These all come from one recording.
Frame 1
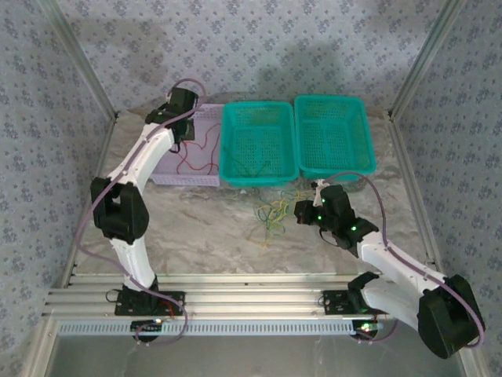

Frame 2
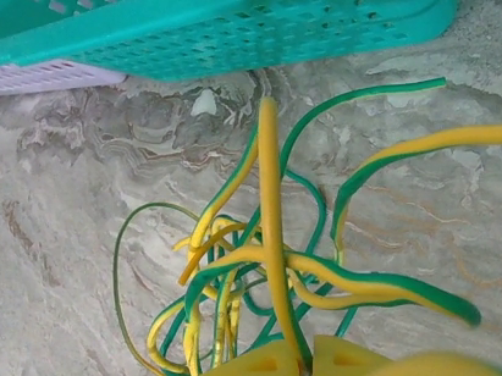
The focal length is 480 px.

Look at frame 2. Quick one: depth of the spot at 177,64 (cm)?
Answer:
26.6 centimetres
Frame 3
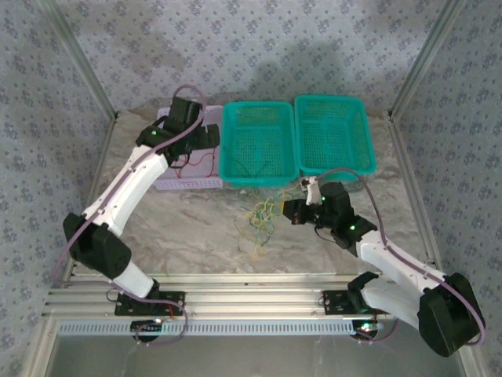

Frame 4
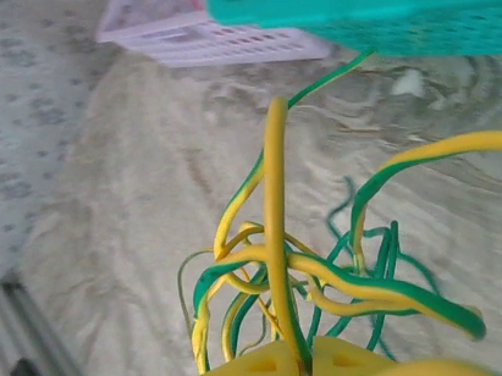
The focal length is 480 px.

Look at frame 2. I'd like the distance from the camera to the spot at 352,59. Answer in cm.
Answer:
23.6 centimetres
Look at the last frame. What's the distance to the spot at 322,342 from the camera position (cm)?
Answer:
8.8 centimetres
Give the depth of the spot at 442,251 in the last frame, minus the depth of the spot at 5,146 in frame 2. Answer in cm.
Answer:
-22.5 centimetres
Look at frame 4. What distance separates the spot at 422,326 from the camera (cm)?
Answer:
22.2 centimetres
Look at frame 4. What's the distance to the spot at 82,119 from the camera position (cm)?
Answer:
68.9 centimetres
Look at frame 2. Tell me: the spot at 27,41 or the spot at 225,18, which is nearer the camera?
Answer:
the spot at 225,18
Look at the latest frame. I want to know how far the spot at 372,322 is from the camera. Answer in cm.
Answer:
24.3 centimetres
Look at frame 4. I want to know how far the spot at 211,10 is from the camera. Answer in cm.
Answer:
25.8 centimetres
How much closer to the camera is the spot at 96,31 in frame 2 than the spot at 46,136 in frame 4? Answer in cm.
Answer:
54.3 centimetres
